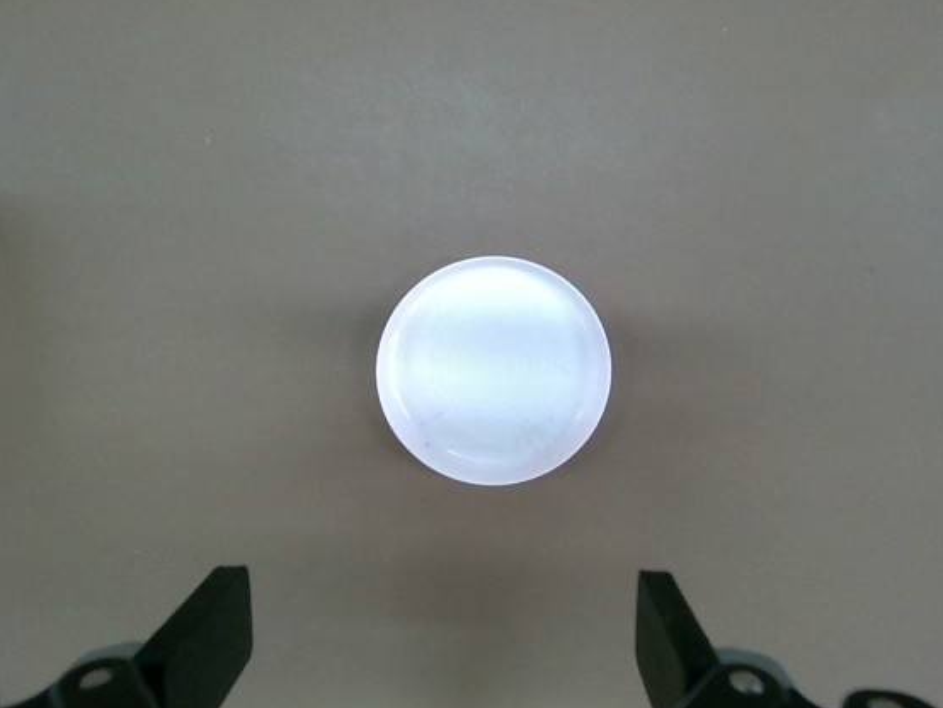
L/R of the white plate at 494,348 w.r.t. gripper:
right
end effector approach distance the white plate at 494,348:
36.7 centimeters
